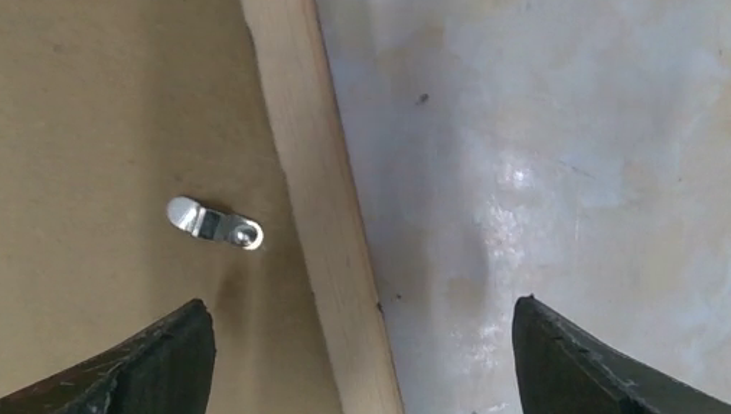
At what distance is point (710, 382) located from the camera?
178mm

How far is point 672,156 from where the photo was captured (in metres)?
0.162

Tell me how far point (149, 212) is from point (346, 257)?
0.165 feet

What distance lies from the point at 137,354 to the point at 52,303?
0.233 ft

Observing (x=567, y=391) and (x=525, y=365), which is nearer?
(x=567, y=391)

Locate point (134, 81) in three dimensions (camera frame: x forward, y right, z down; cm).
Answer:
(15.0, -5.5, -3.0)

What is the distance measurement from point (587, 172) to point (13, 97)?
14.3 centimetres

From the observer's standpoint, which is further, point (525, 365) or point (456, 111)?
point (456, 111)

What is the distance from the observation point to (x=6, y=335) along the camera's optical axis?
0.163 m

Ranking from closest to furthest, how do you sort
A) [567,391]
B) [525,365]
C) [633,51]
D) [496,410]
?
1. [567,391]
2. [525,365]
3. [633,51]
4. [496,410]

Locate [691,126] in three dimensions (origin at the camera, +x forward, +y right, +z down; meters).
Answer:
(0.160, 0.085, -0.021)

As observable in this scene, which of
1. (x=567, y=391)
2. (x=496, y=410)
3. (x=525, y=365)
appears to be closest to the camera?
(x=567, y=391)

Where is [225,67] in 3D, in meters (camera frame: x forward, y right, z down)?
(0.149, -0.033, -0.033)

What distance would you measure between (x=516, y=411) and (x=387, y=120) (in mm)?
92

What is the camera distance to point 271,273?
0.526ft

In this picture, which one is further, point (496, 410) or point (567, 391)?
point (496, 410)

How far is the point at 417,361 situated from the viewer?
6.79 inches

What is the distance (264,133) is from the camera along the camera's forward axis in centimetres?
15.3

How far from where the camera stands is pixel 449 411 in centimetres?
17.7

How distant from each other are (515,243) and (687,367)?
66 mm

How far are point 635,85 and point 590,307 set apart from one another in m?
0.061

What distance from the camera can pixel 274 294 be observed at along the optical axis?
0.162 meters

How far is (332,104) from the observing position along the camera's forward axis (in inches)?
6.04
